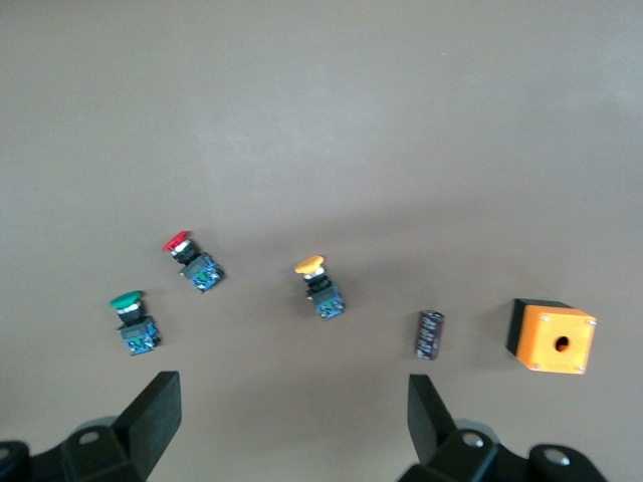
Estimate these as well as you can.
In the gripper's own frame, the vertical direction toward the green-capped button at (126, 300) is down.
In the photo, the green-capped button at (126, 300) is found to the left of the gripper.
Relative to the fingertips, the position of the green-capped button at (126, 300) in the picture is higher.
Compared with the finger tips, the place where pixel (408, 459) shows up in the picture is lower.
